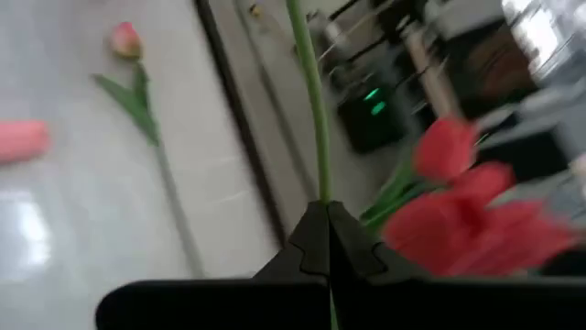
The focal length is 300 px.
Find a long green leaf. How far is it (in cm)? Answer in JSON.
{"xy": [121, 93], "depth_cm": 35.4}
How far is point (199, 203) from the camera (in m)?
0.389
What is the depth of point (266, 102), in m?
2.014
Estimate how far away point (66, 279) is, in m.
0.260
